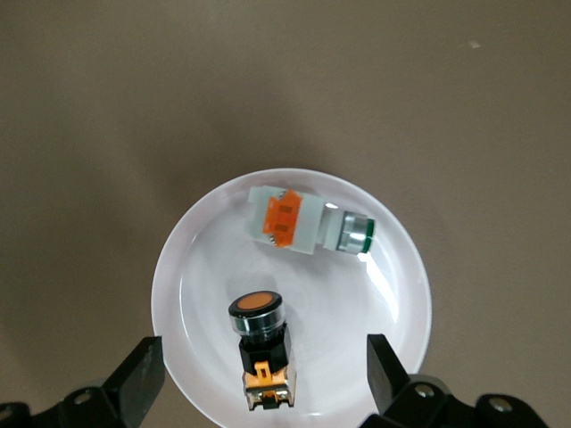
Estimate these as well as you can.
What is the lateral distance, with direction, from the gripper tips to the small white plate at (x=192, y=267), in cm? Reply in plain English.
The left-right offset of the small white plate at (x=192, y=267) with respect to the end effector is 5.6 centimeters to the left.
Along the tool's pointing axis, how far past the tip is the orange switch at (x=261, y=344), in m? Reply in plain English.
Along where the gripper points, the separation between its tips and the orange switch at (x=261, y=344) is 0.046 meters.
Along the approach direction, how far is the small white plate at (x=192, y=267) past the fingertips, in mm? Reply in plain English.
The along-axis distance from the fingertips to the small white plate at (x=192, y=267) works out to 85 millimeters.
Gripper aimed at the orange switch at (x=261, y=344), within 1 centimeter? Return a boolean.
False
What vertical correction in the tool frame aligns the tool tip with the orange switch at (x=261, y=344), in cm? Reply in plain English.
In the end effector's frame, the vertical correction needed to align with the orange switch at (x=261, y=344) is 2.5 centimeters down.
